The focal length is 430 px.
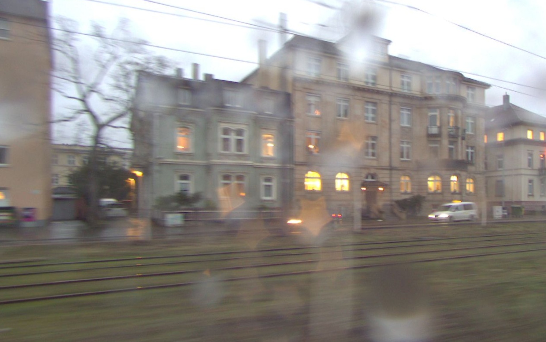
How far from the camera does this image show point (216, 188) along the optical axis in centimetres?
3719

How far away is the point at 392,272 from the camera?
834cm

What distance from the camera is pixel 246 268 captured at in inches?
369

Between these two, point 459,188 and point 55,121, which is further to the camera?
point 459,188

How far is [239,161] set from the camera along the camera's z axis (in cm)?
3818

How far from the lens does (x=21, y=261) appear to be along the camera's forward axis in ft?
37.1

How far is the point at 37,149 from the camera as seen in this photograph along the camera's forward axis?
3203cm

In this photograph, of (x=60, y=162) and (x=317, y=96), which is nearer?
(x=317, y=96)

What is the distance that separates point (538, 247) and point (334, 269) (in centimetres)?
735

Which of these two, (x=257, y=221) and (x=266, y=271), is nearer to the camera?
(x=266, y=271)

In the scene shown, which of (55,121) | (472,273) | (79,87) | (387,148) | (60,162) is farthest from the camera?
(60,162)

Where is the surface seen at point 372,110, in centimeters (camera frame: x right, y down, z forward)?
(1101, -644, 4660)

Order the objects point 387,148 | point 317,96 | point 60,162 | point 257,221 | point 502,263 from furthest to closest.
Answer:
1. point 60,162
2. point 387,148
3. point 257,221
4. point 502,263
5. point 317,96

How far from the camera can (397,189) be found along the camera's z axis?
46.9 meters

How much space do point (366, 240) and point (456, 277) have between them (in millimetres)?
7136

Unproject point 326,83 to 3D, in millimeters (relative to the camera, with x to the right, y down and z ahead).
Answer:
(508, -790, 4054)

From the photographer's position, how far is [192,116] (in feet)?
125

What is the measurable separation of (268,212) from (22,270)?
27.5 metres

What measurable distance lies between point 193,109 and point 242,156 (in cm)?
562

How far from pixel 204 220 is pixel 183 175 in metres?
5.64

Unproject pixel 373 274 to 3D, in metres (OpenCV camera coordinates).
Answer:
(2.02, 1.99, 8.31)

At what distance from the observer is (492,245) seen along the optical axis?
12.7 metres

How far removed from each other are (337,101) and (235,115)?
34.7 meters
